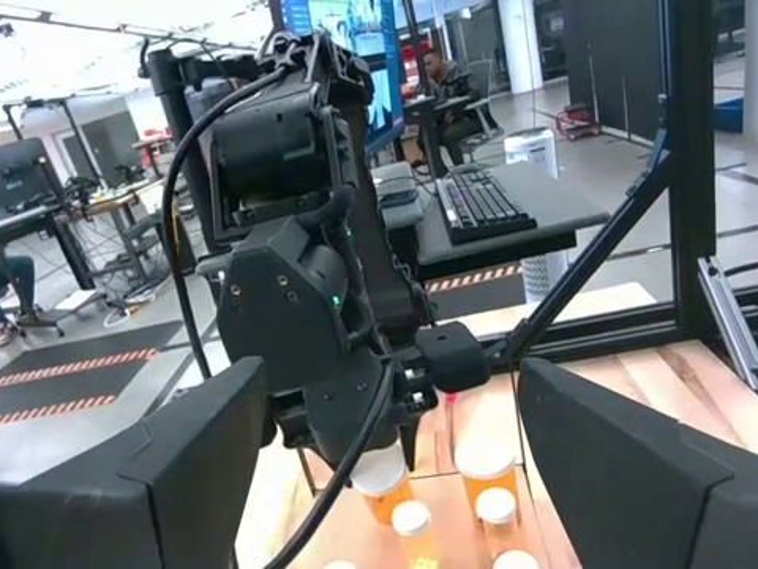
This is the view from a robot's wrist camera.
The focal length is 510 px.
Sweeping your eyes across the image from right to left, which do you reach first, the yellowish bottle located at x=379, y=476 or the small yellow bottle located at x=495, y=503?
the small yellow bottle

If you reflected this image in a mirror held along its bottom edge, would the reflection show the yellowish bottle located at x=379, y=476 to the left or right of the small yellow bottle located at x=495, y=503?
left

